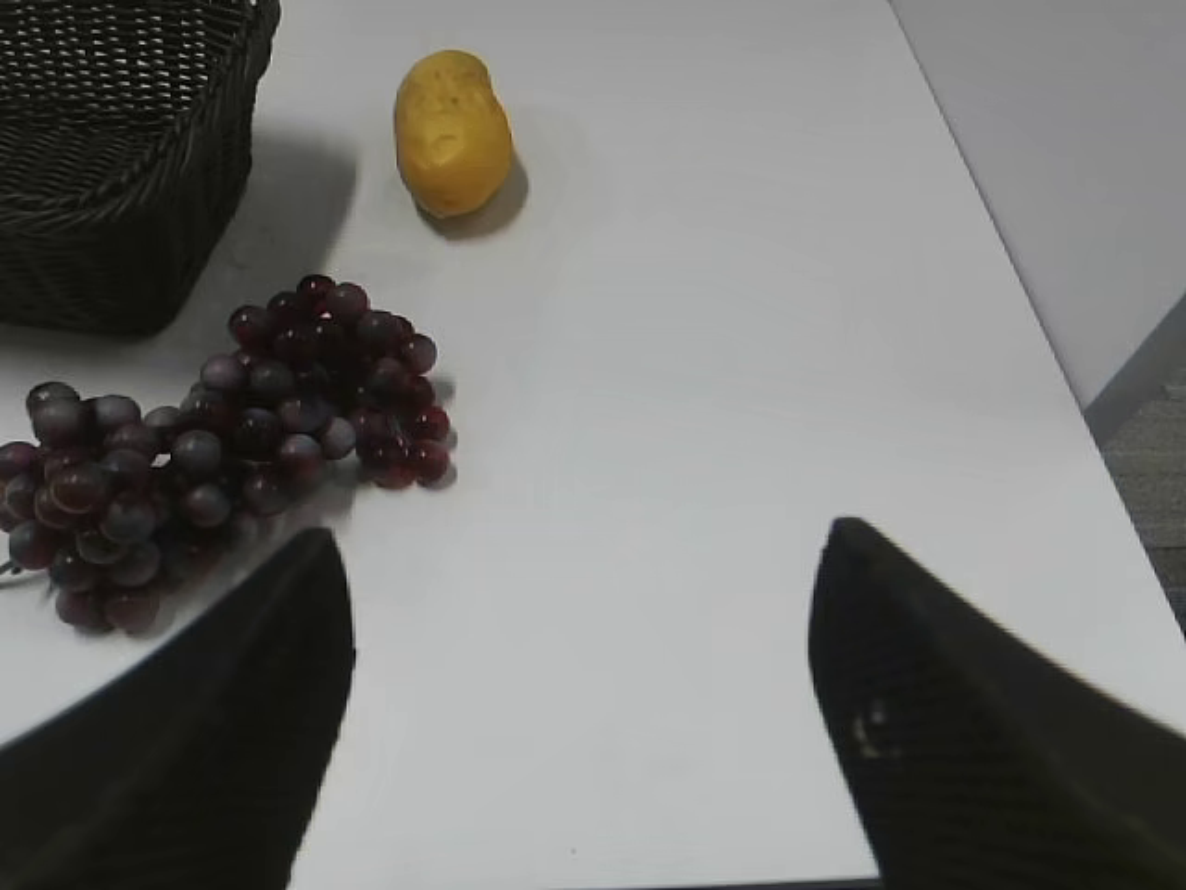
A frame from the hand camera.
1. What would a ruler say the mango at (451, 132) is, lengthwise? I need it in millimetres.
Around 87 millimeters, longest side.
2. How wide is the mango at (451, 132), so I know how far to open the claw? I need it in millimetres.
Best guess: 57 millimeters.
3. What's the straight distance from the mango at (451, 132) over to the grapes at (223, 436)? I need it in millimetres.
About 199 millimeters.
